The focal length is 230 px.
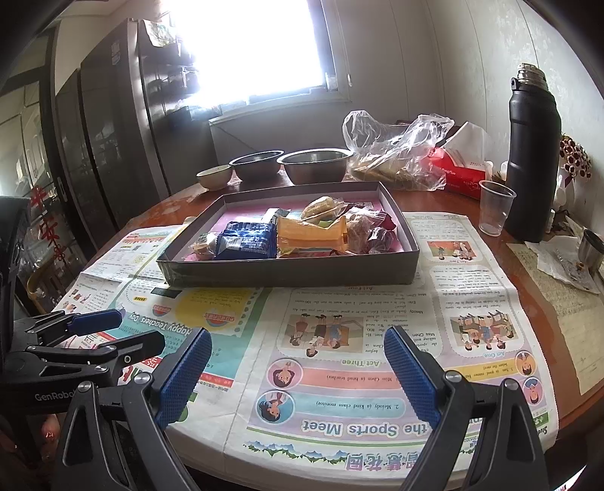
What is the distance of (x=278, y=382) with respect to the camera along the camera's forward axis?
0.523 ft

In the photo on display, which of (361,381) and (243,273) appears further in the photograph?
(243,273)

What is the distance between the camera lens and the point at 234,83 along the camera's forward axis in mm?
1165

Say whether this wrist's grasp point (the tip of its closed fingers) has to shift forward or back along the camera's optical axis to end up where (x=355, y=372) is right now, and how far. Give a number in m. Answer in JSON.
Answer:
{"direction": "forward", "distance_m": 0.029}

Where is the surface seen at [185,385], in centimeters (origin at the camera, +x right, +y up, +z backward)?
(-4.8, -5.2, -8.0)

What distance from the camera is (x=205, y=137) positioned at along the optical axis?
123.7 cm

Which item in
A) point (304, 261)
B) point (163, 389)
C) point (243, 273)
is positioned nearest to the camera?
point (163, 389)

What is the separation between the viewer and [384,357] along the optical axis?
0.165m

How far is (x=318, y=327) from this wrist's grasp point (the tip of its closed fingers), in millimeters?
74

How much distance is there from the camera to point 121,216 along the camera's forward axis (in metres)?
1.024

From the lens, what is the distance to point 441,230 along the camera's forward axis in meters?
0.295

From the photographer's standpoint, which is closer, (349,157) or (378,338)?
(378,338)

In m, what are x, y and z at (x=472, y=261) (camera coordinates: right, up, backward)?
(0.216, 0.004, -0.233)

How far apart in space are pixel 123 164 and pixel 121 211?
299 mm

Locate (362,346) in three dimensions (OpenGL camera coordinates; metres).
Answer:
(0.052, -0.067, -0.176)

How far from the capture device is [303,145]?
4.361 ft

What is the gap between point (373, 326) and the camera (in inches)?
7.50

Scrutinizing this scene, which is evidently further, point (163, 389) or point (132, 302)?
point (132, 302)

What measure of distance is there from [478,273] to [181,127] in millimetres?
1306

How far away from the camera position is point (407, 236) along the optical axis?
0.782 feet

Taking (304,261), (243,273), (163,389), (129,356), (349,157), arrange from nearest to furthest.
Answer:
(163,389) → (129,356) → (304,261) → (243,273) → (349,157)

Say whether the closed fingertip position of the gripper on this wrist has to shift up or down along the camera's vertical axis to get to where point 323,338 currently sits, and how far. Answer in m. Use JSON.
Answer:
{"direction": "down", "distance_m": 0.026}

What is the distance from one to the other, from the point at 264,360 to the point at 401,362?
0.392ft

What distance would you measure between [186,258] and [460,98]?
1.468 metres

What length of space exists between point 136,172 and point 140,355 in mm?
1126

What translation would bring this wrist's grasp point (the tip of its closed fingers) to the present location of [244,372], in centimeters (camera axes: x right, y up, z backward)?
(-4.5, -5.1, -4.0)

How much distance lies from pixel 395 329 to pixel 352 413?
0.075 metres
